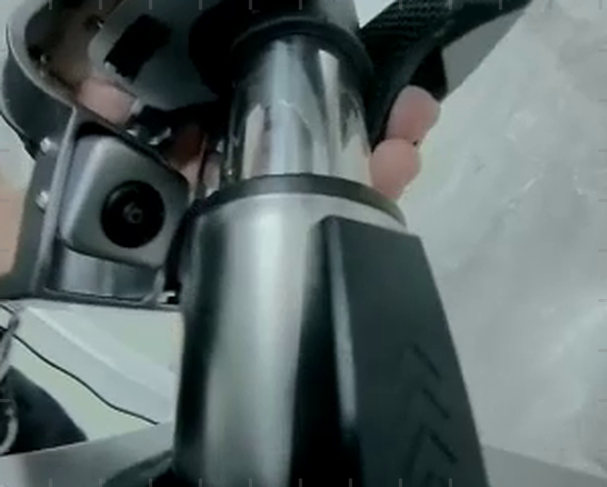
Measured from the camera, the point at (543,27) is 90.6 centimeters away.
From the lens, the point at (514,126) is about 79.3 centimeters away.
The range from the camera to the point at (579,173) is 47.8 centimeters.
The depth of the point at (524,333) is 43.5 centimeters.
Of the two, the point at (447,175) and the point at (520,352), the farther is the point at (447,175).
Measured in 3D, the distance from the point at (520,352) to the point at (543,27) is 129.9 centimeters.
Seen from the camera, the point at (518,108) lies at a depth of 82.2 centimeters.
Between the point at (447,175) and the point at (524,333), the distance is 77.6 centimeters.
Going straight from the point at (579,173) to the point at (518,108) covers 47.2 centimeters.
